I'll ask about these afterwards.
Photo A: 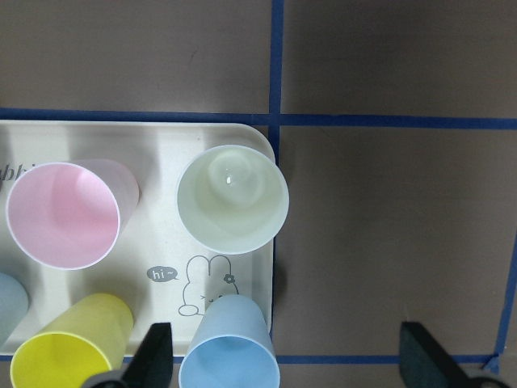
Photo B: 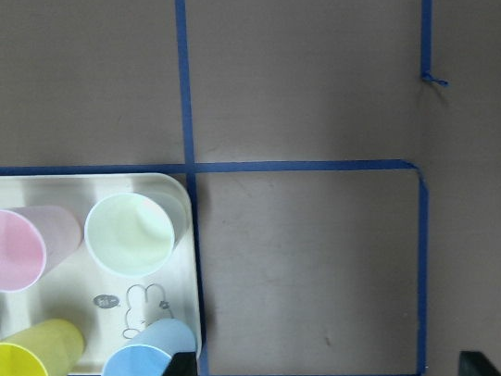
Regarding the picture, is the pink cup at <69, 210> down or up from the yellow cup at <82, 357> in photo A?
Up

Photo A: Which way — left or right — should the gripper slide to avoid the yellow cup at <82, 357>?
Right

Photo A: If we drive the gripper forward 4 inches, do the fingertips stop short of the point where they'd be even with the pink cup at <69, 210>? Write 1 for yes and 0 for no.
1

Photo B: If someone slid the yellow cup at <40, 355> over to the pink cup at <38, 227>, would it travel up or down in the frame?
Up

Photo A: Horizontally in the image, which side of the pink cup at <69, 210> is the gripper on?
Right

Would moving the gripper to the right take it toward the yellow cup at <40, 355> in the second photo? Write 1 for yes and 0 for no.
0

